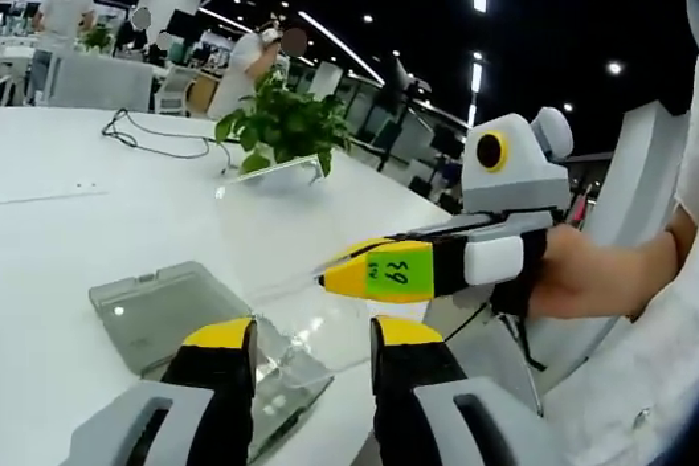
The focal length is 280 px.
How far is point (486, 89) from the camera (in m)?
3.929
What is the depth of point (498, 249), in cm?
10.7
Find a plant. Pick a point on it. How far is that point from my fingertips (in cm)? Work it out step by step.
Where the fingertips would meet: at (317, 328), depth ≈ 11.6 cm
Plant: at (285, 125), depth ≈ 65.3 cm
Ahead = object depth − fingertip depth = 65.3 − 11.6 = 53.7 cm
Right of the fingertips ≈ -6.3 cm
Down from the fingertips ≈ -23.3 cm
Distance = √(ahead² + right² + down²) = √(53.7² + (-6.3)² + (-23.3)²) = 58.9 cm
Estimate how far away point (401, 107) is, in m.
2.134
